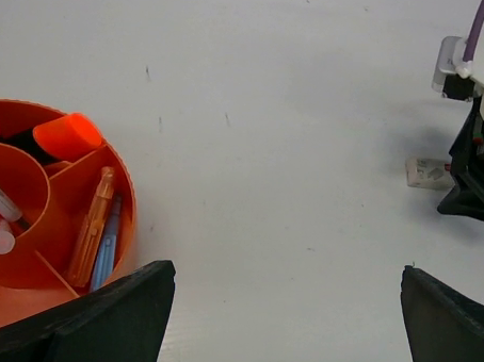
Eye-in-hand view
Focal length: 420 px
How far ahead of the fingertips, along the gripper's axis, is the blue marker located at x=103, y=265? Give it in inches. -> ~2.8 inches.
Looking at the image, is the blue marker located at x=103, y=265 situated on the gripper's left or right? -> Left.
